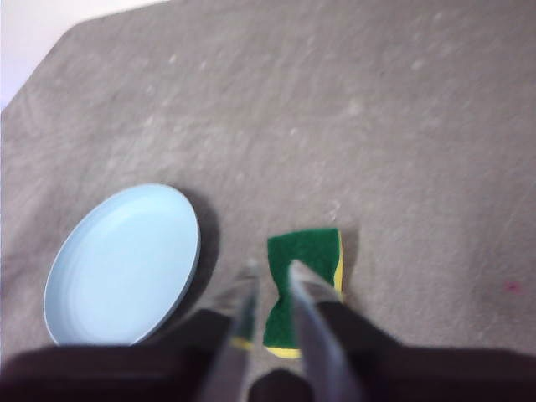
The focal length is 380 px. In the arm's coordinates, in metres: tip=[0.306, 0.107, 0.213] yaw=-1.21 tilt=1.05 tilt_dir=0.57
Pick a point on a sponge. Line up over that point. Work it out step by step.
Sponge: at (316, 247)
Spot straight below the gripper: (363, 387)
Offset right in the image ≈ -0.019 m
Offset up in the image ≈ 0.102 m
Image right, in the arm's axes = (cos(yaw), sin(yaw)) = (cos(-1.21), sin(-1.21)) = (0.353, -0.936)
Image up, in the arm's axes = (-sin(yaw), cos(yaw)) = (0.936, 0.353)
Move = offset right × image right + offset up × image up = -0.019 × (0.353, -0.936) + 0.102 × (0.936, 0.353) = (0.089, 0.054) m
Goal = tip + move = (0.306, 0.107) + (0.089, 0.054) = (0.395, 0.161) m
Distance to move = √(0.089² + 0.054²) = 0.104 m
Lined up before moving (within 0.02 m)? 0.104 ≥ 0.02, so no
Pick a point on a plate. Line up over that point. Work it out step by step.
Plate: at (123, 268)
Spot straight below the gripper: (363, 387)
Offset right in the image ≈ -0.253 m
Offset up in the image ≈ 0.137 m
Image right, in the arm's axes = (cos(yaw), sin(yaw)) = (cos(-1.21), sin(-1.21)) = (0.353, -0.936)
Image up, in the arm's axes = (-sin(yaw), cos(yaw)) = (0.936, 0.353)
Move = offset right × image right + offset up × image up = -0.253 × (0.353, -0.936) + 0.137 × (0.936, 0.353) = (0.039, 0.285) m
Goal = tip + move = (0.306, 0.107) + (0.039, 0.285) = (0.345, 0.392) m
Distance to move = √(0.039² + 0.285²) = 0.288 m
Lined up before moving (within 0.02 m)? 0.288 ≥ 0.02, so no
